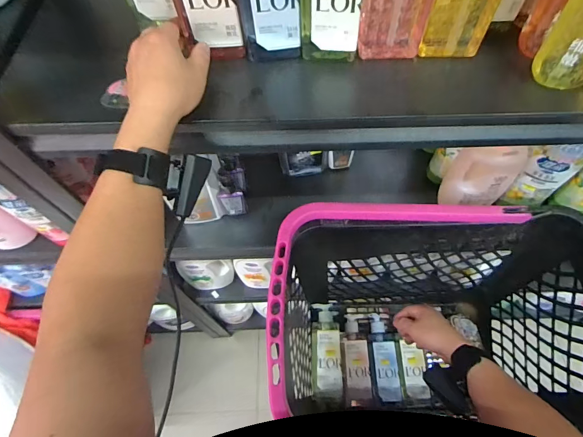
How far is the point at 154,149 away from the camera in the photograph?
363 mm

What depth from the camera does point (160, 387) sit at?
146.0cm

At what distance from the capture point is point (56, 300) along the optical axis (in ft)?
1.02

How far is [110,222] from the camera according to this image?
335 millimetres

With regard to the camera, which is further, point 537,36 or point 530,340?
point 530,340

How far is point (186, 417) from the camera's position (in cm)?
142.9

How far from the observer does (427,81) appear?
44.4 cm

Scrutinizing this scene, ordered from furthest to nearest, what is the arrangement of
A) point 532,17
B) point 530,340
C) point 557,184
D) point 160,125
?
point 530,340, point 557,184, point 532,17, point 160,125

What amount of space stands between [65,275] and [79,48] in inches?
17.48

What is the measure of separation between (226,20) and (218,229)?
42.9 centimetres

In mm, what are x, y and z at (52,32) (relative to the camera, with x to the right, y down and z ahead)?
(-350, -275, 557)

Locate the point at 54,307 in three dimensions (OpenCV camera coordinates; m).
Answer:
(-0.192, 0.073, 0.308)

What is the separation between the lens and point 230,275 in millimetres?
988

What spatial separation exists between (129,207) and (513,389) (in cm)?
51.7

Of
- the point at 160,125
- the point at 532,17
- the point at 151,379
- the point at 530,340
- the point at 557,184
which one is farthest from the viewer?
the point at 151,379

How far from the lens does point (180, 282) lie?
1.04 m

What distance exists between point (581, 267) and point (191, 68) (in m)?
0.69

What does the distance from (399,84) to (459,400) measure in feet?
1.47

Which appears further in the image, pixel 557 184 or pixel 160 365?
pixel 160 365

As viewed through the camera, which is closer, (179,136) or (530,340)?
(179,136)

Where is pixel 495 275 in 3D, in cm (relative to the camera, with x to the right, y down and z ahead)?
(47.8, 13.2, 80.0)

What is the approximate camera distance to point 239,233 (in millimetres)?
767

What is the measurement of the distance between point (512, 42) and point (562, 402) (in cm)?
64.8
